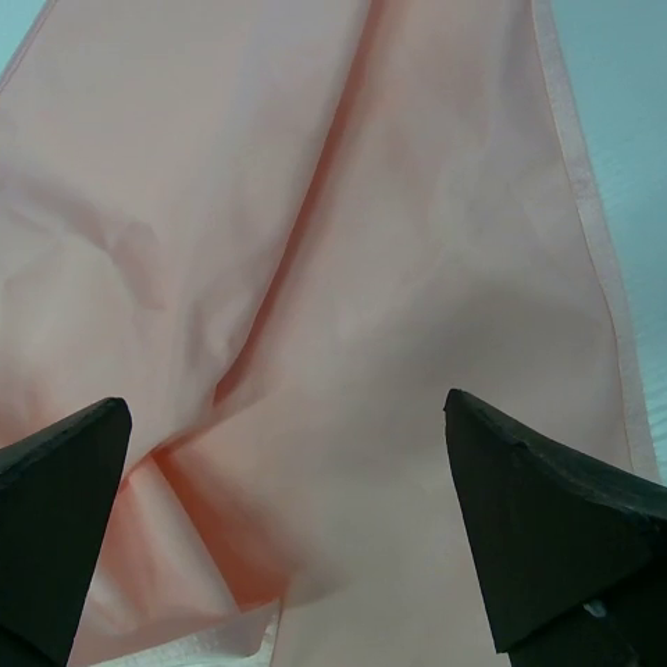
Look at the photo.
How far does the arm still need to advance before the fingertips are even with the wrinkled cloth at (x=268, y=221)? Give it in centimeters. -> About 12.0 centimeters.
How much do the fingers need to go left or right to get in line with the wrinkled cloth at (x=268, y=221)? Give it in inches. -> Left by 0.4 inches.
